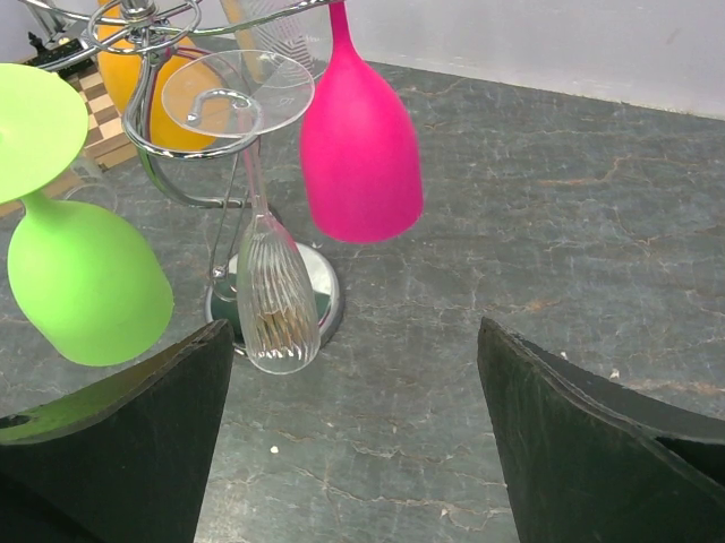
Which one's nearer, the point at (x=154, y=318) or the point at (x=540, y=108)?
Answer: the point at (x=154, y=318)
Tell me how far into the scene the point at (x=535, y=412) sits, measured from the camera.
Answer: approximately 10.2 cm
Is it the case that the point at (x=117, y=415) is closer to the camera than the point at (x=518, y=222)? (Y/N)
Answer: Y
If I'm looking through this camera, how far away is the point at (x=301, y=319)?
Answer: approximately 30.5 cm
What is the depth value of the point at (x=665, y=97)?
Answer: approximately 63.8 cm
